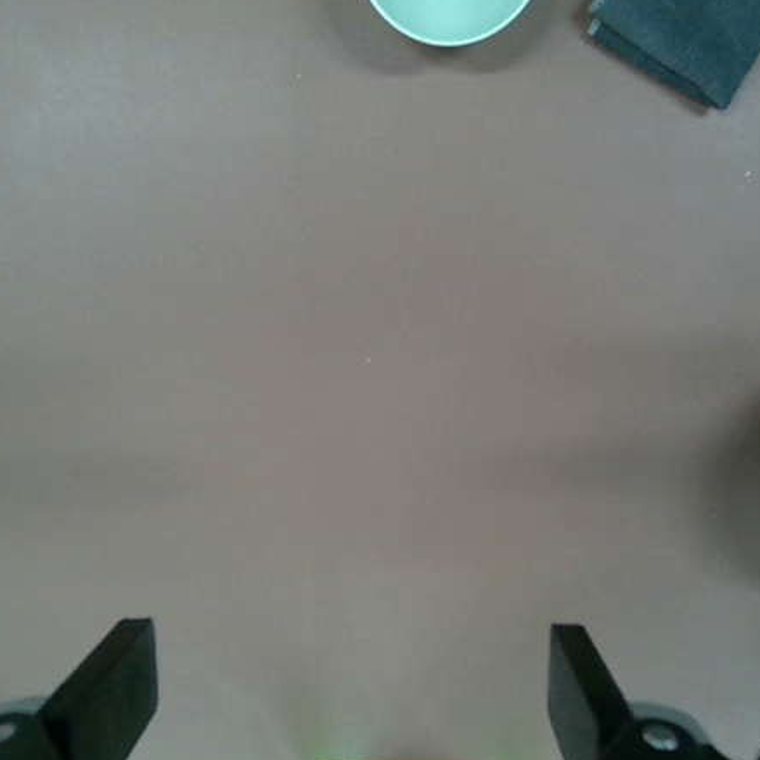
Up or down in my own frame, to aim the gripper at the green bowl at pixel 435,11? Move up.
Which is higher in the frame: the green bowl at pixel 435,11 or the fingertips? In the frame, the green bowl at pixel 435,11 appears higher than the fingertips.
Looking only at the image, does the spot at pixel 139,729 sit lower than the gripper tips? Yes.
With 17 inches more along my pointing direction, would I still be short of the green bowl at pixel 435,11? no
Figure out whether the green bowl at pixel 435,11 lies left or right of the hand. I'd say right.
